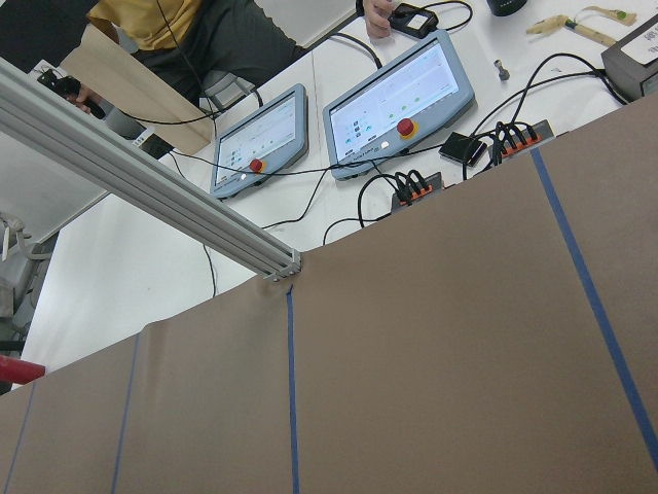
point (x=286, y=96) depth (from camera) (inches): 45.1
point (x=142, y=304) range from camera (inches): 47.2
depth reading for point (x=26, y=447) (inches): 40.8
